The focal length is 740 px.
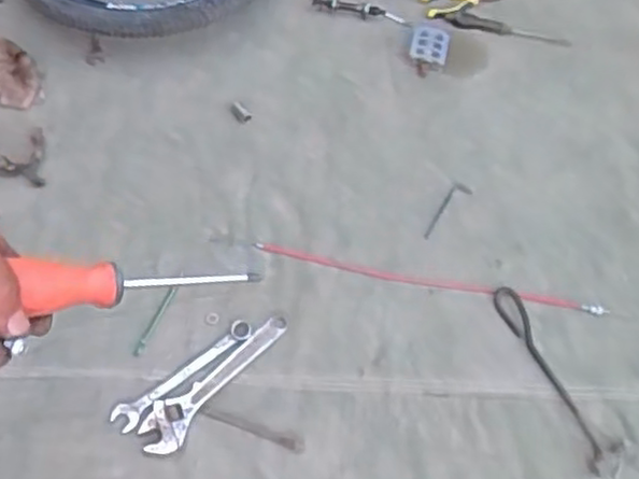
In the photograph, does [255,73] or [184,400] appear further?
[255,73]

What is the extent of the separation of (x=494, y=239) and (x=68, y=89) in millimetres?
797

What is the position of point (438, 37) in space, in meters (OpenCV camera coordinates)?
(0.219, -0.377, 1.407)

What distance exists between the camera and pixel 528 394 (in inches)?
44.97

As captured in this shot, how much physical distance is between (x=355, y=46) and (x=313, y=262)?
461mm

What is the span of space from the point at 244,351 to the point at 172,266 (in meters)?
0.192

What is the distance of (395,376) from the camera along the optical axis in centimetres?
113.5

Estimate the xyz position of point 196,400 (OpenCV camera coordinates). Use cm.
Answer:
(-18.3, 24.0, 109.6)

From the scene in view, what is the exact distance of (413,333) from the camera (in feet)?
3.833

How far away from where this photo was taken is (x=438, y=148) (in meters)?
1.316

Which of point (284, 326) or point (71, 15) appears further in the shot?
point (71, 15)

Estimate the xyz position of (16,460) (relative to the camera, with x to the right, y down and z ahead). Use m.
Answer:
(-0.443, 0.323, 1.058)

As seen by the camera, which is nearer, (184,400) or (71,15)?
(184,400)

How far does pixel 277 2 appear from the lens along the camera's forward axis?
4.722 ft

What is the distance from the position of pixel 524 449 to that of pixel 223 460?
43.3 cm

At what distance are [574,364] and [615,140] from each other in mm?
399

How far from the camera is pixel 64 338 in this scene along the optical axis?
1.113 meters

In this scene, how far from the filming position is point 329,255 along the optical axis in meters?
1.245

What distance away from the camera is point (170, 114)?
1.321 metres

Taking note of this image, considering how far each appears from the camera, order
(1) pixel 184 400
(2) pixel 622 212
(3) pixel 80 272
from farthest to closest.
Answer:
(2) pixel 622 212 > (1) pixel 184 400 > (3) pixel 80 272

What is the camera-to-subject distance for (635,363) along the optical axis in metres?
1.161

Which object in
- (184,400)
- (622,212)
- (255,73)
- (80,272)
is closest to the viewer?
(80,272)

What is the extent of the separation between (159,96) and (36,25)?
1.066 ft
